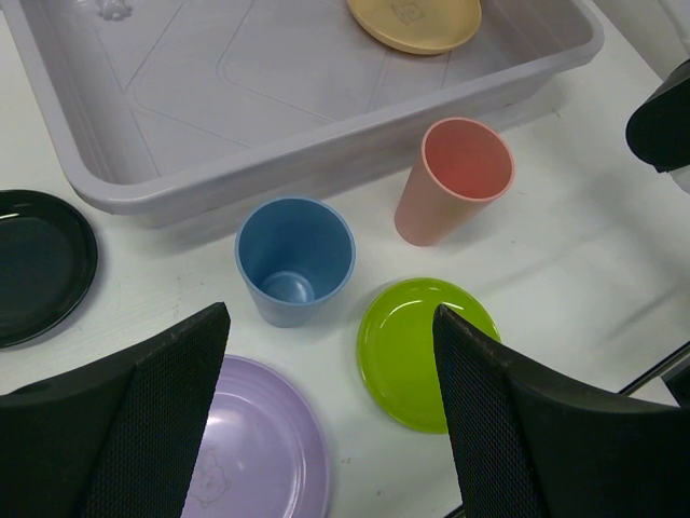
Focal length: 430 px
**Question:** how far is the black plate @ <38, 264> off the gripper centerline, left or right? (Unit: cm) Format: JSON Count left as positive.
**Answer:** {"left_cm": 27.6}

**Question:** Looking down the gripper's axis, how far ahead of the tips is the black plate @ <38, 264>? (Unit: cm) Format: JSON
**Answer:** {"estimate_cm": 15.8}

